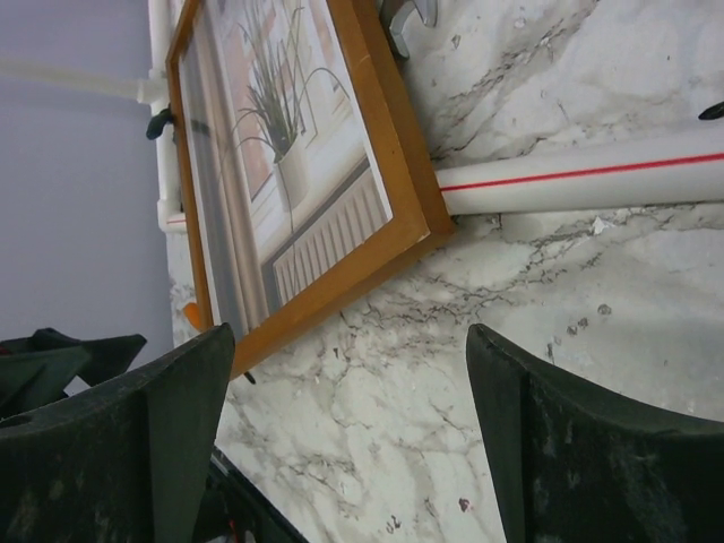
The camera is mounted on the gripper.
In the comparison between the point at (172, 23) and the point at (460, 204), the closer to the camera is the point at (460, 204).
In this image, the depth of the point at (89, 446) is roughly 7 cm.
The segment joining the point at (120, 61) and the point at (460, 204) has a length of 78 cm.
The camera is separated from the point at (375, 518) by 35 cm.
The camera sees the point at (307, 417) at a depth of 42 cm.
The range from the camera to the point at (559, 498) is 8 cm.
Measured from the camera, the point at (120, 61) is 75 cm away.
